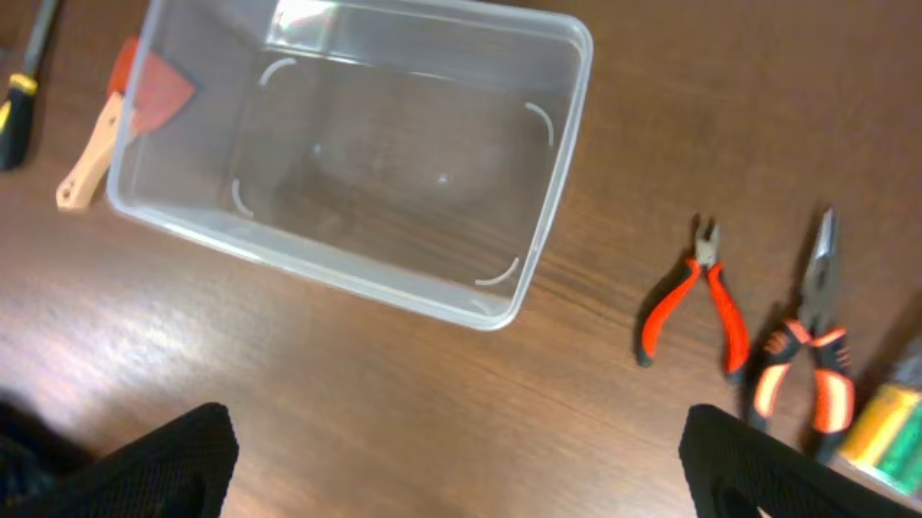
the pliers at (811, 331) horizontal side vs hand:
Right.
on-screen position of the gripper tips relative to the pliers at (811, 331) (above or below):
Below.
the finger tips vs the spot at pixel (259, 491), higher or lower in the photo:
Higher.
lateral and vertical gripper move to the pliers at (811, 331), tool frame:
Right 23.1 cm / down 9.9 cm.
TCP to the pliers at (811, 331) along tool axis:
18.6 cm.
